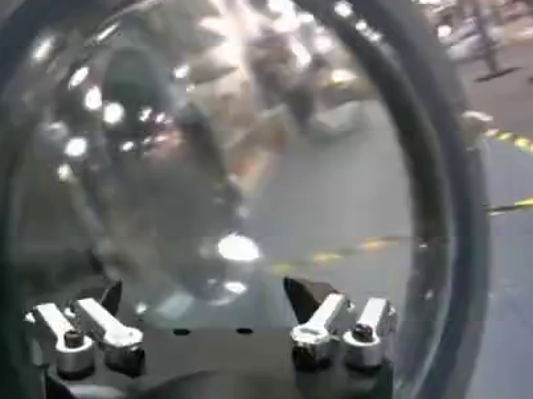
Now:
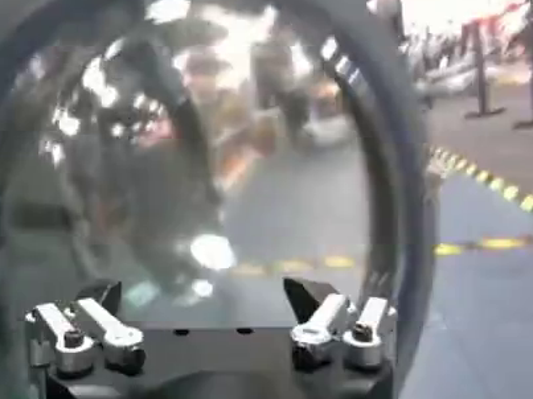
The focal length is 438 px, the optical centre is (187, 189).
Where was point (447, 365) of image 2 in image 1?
[505, 332]
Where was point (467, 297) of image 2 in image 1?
[513, 260]
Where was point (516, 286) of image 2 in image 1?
out of view
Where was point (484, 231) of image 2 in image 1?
[521, 191]
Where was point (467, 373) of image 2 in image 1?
[528, 337]
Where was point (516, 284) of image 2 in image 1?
out of view
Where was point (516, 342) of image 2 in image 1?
out of view
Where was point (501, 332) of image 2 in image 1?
out of view
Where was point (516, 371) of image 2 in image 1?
out of view
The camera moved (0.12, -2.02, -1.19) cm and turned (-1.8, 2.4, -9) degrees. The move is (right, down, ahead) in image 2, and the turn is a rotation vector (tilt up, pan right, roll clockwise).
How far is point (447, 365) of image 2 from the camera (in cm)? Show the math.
Match in image 1: (505, 332)
Lens distortion: small
Without the rotation = (505, 332) rotated by (1.8, -2.4, 9) degrees = (451, 358)
Parallax in y = 358 - 365 = -7 px, too small to triangulate
Depth by eye ≈ 96.7 cm
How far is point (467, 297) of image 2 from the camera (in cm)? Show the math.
Match in image 1: (513, 260)
Lens distortion: small
Without the rotation = (513, 260) rotated by (1.8, -2.4, 9) degrees = (470, 291)
Parallax in y = 291 - 297 = -6 px, too small to triangulate
Depth by eye ≈ 122.3 cm
